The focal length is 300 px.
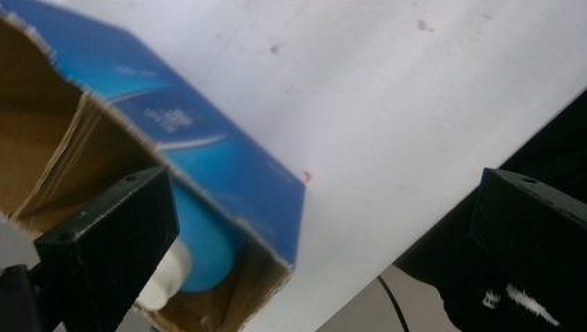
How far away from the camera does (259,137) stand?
1.059 feet

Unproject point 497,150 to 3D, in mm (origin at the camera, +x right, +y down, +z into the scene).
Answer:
(213, -17, 312)

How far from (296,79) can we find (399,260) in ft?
1.115

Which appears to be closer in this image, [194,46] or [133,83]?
[133,83]

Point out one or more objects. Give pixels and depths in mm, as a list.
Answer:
- blue box [209,154]: 211 mm
- table [388,90]: 303 mm

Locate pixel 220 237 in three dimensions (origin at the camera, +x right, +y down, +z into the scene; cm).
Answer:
(-4.3, 4.2, 17.7)

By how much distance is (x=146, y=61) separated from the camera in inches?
10.43

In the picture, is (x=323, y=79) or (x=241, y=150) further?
(x=323, y=79)

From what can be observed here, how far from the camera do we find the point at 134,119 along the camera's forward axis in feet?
0.557

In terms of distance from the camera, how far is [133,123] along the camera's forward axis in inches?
6.51

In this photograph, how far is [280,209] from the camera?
0.746ft

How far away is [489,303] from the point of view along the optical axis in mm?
426

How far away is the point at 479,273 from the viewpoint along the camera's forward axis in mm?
428

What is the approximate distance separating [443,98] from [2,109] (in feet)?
1.265

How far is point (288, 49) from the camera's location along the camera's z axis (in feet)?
0.980

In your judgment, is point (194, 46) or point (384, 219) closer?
point (194, 46)

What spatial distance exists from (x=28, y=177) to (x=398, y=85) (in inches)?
12.48

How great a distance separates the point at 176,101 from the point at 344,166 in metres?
0.179
